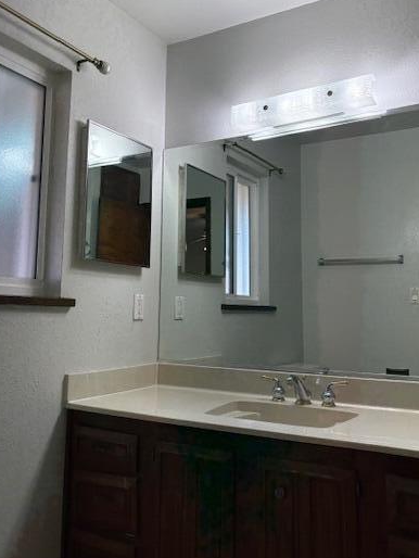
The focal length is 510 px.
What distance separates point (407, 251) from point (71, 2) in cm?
161

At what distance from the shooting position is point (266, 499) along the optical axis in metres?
1.53

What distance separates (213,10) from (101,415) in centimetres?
174

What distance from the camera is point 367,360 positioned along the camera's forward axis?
6.37 ft

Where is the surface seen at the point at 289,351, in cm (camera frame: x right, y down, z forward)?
(33, 29, 210)

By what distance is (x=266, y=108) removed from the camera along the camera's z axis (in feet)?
7.03

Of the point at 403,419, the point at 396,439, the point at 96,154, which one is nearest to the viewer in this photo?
the point at 396,439

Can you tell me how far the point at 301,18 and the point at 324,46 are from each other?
7.2 inches

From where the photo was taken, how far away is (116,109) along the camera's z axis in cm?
220

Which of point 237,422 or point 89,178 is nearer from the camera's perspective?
point 237,422

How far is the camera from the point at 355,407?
6.27 feet

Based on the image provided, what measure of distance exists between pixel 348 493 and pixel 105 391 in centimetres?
108

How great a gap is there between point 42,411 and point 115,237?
2.38 ft

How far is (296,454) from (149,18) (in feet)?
6.36

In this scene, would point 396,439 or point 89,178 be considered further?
point 89,178

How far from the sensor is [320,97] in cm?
202

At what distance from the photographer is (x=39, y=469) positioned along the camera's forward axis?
1886mm

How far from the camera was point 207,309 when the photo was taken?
2.34m

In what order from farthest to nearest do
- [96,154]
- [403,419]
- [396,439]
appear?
1. [96,154]
2. [403,419]
3. [396,439]

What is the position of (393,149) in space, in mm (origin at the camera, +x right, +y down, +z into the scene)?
(703, -495, 1914)

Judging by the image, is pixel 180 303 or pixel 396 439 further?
pixel 180 303

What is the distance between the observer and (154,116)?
7.97ft

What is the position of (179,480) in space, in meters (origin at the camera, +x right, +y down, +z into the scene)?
(-0.09, 0.65, 1.70)
